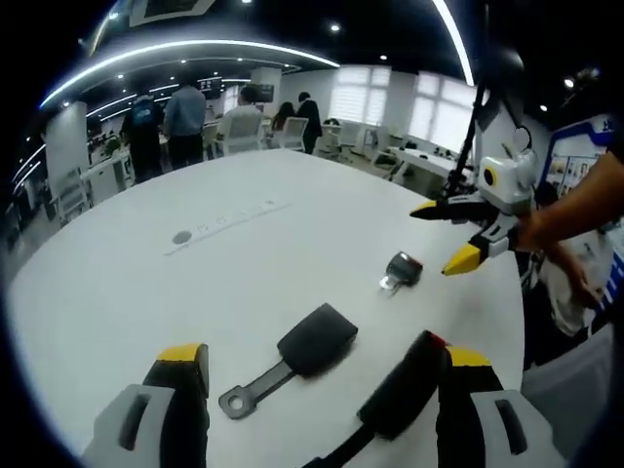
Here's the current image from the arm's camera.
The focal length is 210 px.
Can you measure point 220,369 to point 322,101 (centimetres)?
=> 638.4 cm
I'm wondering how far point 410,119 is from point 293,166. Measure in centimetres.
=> 472.3 cm
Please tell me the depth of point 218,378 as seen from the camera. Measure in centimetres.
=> 15.7 cm
